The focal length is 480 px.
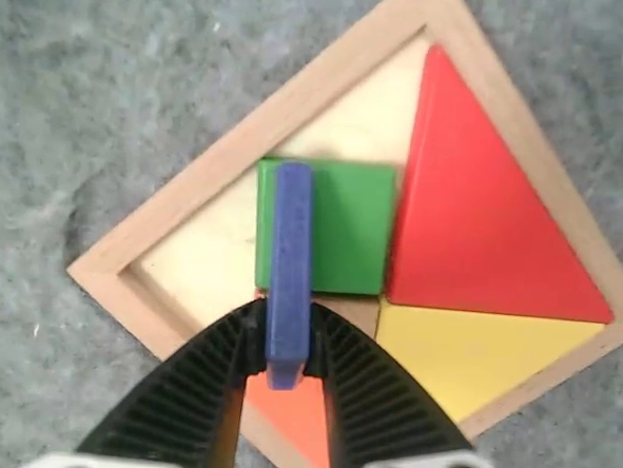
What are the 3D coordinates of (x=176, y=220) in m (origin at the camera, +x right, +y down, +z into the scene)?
(-0.036, -0.004, 0.128)

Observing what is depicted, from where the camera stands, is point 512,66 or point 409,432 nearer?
point 409,432

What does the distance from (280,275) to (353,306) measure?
0.037 m

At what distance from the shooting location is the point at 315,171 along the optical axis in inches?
4.87

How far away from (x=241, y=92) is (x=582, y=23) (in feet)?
0.295

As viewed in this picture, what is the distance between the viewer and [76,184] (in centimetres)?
13.1

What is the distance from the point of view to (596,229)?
0.440 ft

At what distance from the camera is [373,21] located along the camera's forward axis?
0.378ft

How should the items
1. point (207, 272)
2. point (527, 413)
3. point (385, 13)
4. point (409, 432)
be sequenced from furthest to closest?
point (527, 413)
point (207, 272)
point (385, 13)
point (409, 432)

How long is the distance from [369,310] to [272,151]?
53 millimetres

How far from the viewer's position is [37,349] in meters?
0.145

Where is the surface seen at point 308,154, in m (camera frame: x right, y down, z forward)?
(-0.001, -0.021, 0.129)

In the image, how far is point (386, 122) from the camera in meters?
0.127

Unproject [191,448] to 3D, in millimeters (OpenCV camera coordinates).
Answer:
(-20, 36, 79)

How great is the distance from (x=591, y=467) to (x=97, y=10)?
21.3 centimetres

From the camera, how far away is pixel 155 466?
0.075m

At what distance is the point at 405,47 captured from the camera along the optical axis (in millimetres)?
121

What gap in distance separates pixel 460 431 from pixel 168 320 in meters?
0.087

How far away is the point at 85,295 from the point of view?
0.459 feet

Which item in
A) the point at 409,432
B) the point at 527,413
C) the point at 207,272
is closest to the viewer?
the point at 409,432

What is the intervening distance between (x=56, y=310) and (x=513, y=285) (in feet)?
0.437
